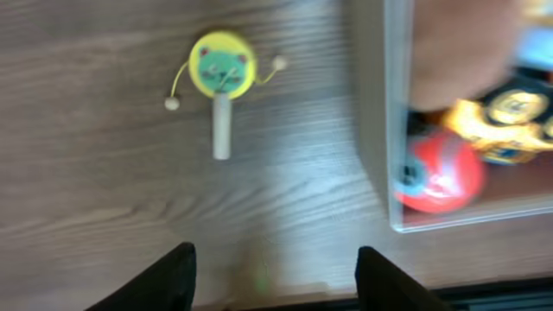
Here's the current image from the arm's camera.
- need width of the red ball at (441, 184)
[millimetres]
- Edge to edge, the red ball at (441, 184) spans 52 mm.
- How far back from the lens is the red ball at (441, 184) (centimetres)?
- The camera is separated from the red ball at (441, 184) by 17.5 cm.
